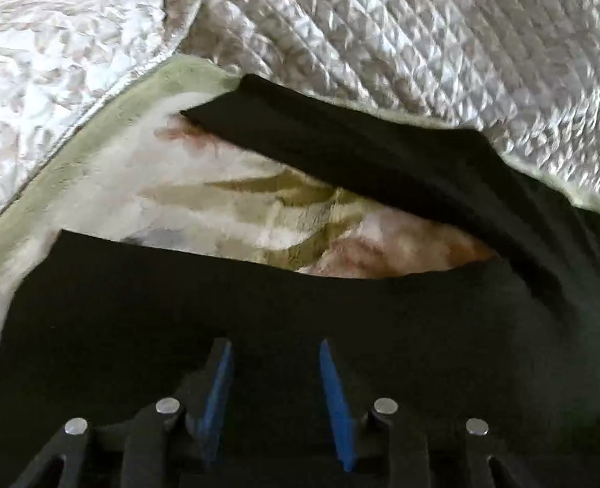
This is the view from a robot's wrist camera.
depth diff pixel (304, 250) - pixel (200, 267) = 3.7 centimeters
est. distance pixel (478, 415) to pixel (200, 267) = 16.5 centimeters
far object pixel (496, 47) vs the black pants @ (330, 311) = pixel (496, 47)
pixel (451, 205) depth estimate = 21.5 centimeters
nearer of pixel (162, 417) and pixel (478, 415) = pixel (162, 417)
dist the black pants @ (330, 311) to pixel (451, 205) = 13.3 centimeters
